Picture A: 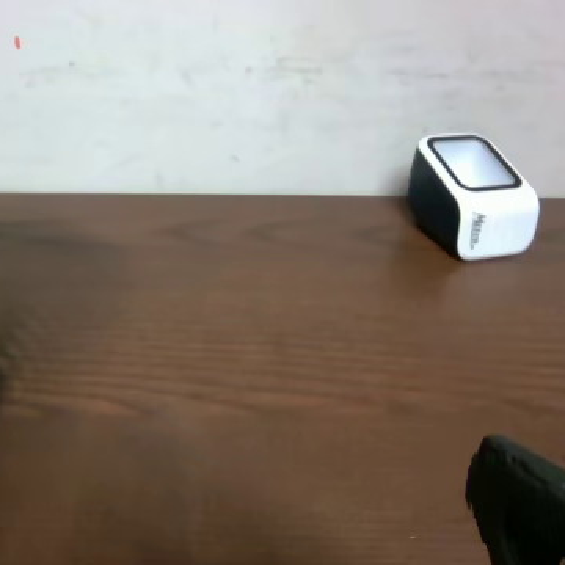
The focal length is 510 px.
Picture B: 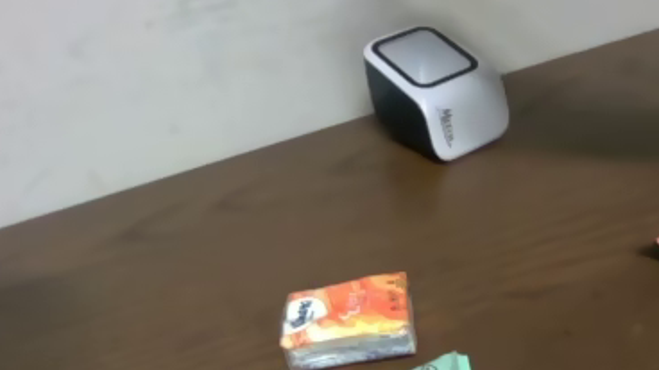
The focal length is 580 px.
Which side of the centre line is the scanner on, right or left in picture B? Right.
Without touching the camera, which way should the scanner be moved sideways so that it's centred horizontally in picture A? Left.
